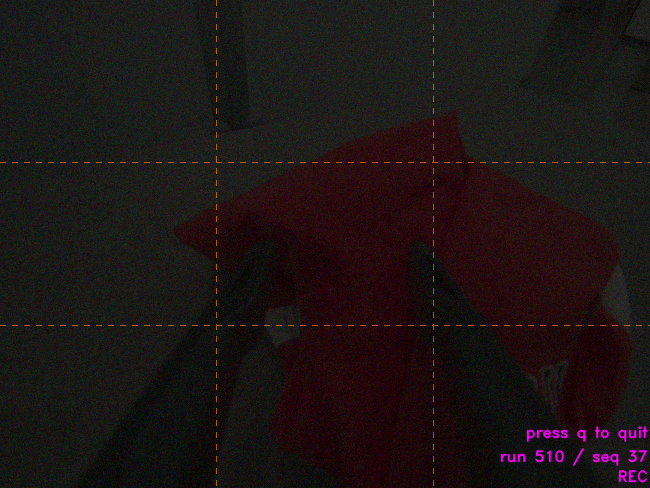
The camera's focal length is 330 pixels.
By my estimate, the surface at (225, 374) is 7.2 cm from the camera.
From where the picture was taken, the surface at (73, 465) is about 12.3 cm away.
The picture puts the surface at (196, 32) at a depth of 49.7 cm.
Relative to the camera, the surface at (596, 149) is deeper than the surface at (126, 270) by 19.6 cm.
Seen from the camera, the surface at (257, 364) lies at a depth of 15.5 cm.
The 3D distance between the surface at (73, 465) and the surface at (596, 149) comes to 53.9 cm.
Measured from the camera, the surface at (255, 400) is 14.5 cm away.
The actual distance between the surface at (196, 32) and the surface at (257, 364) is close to 54.0 cm.
